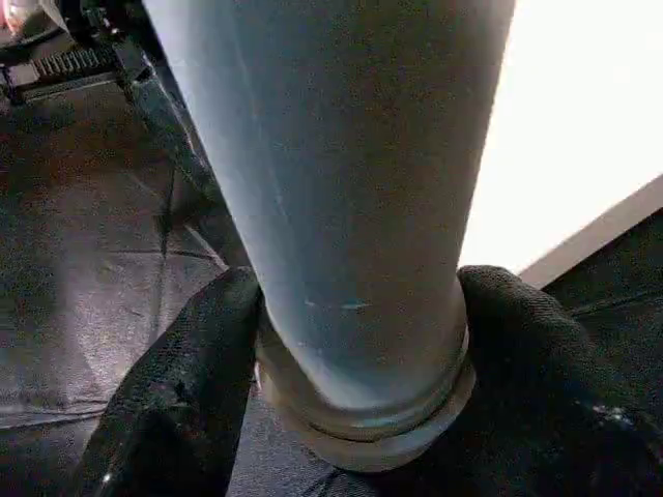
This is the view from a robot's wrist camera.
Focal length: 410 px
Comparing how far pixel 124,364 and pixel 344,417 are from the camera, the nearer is pixel 344,417.
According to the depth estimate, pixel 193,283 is 18.6 cm from the camera.
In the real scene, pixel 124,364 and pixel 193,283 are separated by 4.4 cm, point to point.
